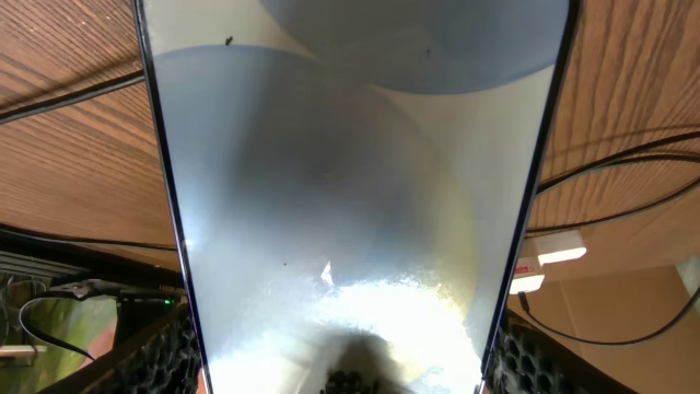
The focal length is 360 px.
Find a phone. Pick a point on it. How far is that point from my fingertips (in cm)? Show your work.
Where the fingertips would meet: pixel (347, 323), depth ≈ 9.5 cm
Phone: pixel (353, 114), depth ≈ 6.8 cm
Ahead = object depth − fingertip depth = 6.8 − 9.5 = -2.7 cm
Right of the fingertips ≈ 0.1 cm
Down from the fingertips ≈ -4.9 cm
Straight-line distance = √(ahead² + right² + down²) = √((-2.7)² + 0.1² + (-4.9)²) = 5.6 cm
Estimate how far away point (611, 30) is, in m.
0.16
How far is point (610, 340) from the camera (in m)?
0.70
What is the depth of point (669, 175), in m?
0.31
